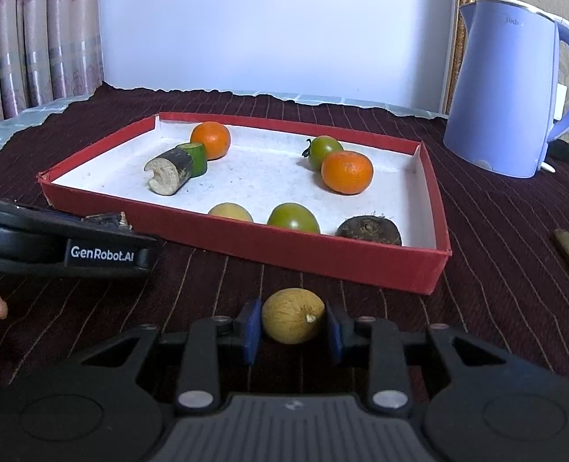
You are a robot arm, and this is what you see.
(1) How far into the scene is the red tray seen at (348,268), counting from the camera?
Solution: ~188 millimetres
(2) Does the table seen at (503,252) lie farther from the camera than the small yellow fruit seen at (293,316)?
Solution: yes
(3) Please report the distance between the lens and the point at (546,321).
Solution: ~158 millimetres
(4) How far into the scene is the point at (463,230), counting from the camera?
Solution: ~244 millimetres
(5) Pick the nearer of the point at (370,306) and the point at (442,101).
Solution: the point at (370,306)
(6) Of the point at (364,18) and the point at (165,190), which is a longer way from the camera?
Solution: the point at (364,18)
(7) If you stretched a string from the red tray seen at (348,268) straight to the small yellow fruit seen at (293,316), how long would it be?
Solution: ~69 millimetres
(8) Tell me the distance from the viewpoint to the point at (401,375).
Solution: ~64 millimetres
